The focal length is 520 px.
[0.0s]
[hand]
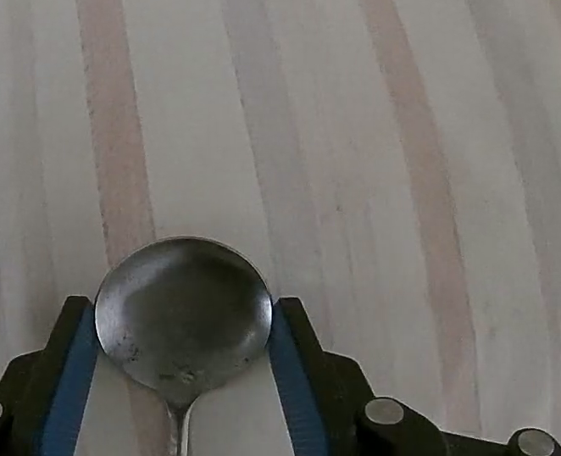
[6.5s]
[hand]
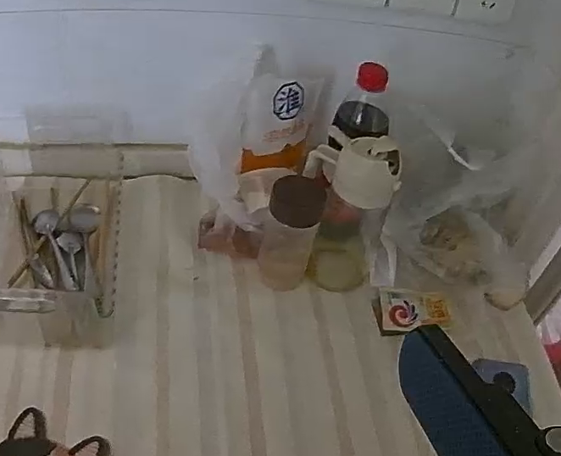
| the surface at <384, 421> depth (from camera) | 47.4 cm. |
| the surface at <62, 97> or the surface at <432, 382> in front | The surface at <432, 382>. |
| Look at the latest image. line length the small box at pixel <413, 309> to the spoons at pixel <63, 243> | 39.4 cm. |
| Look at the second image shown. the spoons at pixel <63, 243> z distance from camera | 54.4 cm. |
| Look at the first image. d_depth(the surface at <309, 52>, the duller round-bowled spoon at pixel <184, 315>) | 2.8 cm. |
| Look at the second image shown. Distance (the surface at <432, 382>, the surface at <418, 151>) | 49.3 cm. |
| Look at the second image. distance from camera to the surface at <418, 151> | 56.6 cm. |
